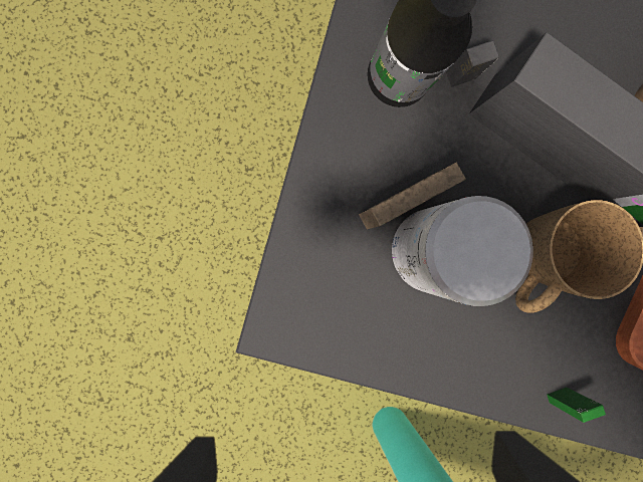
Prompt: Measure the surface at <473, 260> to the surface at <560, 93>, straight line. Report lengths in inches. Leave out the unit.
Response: 5.6

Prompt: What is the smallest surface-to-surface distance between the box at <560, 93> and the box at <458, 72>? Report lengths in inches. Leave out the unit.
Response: 0.5

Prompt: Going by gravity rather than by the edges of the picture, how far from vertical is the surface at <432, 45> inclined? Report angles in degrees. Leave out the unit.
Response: 29

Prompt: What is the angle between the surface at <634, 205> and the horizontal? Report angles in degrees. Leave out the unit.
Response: 90

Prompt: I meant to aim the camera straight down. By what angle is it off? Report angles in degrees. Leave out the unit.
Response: 4

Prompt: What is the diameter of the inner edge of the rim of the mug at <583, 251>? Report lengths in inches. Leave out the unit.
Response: 2.8

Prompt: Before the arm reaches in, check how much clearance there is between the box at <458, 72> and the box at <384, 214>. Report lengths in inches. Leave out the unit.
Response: 3.1

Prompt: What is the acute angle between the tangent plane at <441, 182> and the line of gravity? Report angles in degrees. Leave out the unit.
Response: 90

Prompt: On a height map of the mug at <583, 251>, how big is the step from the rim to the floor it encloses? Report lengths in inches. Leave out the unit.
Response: 2.7

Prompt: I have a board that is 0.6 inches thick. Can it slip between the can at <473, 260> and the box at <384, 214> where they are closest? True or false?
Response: False

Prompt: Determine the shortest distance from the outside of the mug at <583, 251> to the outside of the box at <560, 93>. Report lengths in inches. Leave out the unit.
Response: 0.9

